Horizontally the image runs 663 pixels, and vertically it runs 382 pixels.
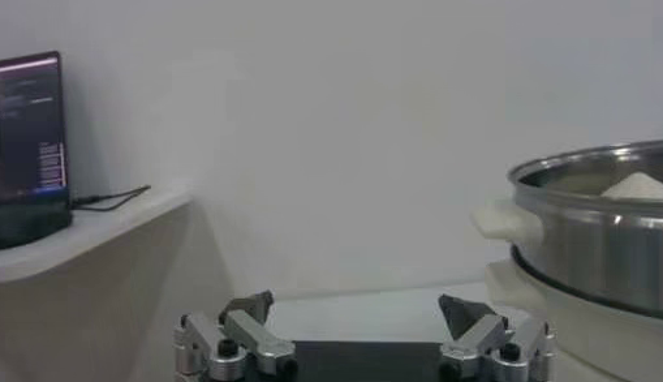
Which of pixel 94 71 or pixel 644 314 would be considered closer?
pixel 644 314

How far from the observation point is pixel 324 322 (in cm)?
63.5

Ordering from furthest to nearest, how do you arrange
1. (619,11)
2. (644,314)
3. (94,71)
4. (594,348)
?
1. (94,71)
2. (619,11)
3. (594,348)
4. (644,314)

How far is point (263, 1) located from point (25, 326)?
75.2cm

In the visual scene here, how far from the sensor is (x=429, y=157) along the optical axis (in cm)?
67.3

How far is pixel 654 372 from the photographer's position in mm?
262

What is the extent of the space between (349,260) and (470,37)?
39.6cm

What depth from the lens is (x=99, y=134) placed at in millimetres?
752

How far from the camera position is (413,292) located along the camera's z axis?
68.4 centimetres

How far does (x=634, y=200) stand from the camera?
0.837 feet

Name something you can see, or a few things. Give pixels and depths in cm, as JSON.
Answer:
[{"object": "steamer", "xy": [651, 236], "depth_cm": 24.8}]

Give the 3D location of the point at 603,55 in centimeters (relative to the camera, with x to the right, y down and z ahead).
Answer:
(39.8, -19.8, 61.4)

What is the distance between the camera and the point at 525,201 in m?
0.338

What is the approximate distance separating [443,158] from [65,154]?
615 mm

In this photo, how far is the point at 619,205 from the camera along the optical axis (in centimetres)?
26.1

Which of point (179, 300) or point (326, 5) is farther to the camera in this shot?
point (179, 300)

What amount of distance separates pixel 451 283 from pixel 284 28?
488 millimetres

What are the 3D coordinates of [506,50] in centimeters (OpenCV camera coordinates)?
(26.1, -21.0, 63.4)
